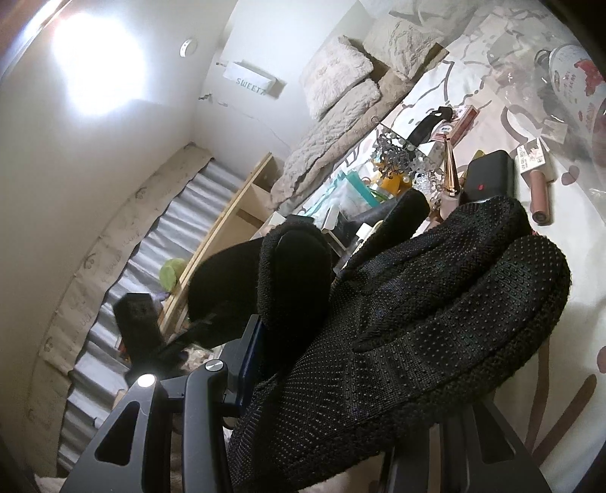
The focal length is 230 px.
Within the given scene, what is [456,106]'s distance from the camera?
0.283 m

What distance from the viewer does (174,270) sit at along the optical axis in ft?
2.860

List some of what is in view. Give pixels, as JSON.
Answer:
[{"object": "black dotted knit glove", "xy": [435, 322]}]

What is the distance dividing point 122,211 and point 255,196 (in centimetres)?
86.0

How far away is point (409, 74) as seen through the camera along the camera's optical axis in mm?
526

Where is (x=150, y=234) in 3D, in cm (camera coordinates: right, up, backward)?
(-92.1, 15.8, -117.5)

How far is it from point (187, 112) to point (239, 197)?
772 millimetres

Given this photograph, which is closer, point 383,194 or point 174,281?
point 383,194

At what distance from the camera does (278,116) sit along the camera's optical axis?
1.235 m

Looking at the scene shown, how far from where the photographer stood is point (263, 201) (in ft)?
4.499

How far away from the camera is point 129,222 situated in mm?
1101

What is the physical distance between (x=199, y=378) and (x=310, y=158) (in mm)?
1014

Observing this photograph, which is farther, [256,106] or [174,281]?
[256,106]

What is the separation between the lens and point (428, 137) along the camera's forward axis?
30.3cm

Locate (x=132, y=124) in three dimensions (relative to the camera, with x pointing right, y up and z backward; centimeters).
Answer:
(-87.0, 68.6, -78.8)

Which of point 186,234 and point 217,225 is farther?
point 186,234

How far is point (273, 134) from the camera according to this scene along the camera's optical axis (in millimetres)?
1346

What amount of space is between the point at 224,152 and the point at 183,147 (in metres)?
0.340
